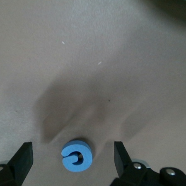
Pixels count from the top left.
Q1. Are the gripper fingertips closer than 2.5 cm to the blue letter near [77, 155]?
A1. Yep

